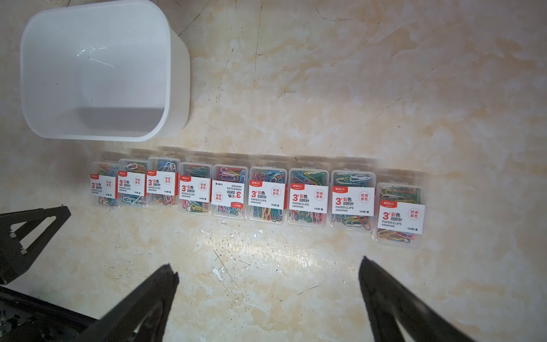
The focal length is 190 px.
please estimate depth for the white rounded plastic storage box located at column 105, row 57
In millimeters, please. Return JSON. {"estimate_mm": 321}
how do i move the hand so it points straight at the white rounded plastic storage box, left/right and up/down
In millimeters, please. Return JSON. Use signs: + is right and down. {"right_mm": -275, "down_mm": -96}
